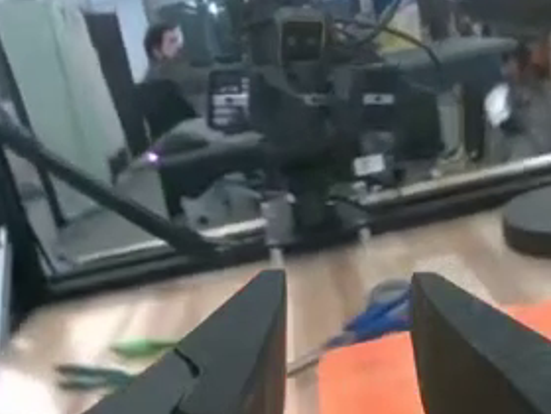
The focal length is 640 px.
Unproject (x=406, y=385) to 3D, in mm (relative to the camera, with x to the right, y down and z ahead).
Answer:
(92, 124, 448)

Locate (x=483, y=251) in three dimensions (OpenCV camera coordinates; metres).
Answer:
(0.213, 0.045, 0.651)

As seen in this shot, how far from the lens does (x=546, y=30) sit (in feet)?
1.884

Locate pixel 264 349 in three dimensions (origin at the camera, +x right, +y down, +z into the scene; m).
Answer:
(-0.001, 0.017, 0.076)

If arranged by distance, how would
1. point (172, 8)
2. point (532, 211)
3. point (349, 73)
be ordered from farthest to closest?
point (172, 8) → point (532, 211) → point (349, 73)

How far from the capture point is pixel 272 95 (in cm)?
58.3

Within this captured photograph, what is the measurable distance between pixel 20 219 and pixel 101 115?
3.787 m

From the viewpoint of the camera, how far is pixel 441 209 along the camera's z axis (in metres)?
0.765

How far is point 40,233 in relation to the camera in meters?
0.809

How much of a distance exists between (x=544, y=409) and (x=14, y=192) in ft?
2.591

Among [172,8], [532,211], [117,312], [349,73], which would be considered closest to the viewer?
[349,73]

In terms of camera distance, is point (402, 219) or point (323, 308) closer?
point (323, 308)

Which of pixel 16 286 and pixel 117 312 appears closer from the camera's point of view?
pixel 117 312

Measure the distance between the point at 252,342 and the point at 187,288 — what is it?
0.678 meters

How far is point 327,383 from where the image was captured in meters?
0.451

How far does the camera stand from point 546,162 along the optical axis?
32.64 inches

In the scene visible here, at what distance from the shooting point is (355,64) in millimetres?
603

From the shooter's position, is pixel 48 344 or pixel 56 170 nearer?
pixel 48 344

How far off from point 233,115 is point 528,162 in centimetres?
45.8

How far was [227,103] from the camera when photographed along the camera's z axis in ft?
1.954

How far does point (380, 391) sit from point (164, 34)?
3.813 m

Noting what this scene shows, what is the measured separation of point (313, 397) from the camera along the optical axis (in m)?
0.474

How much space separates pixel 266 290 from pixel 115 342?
58.5 cm
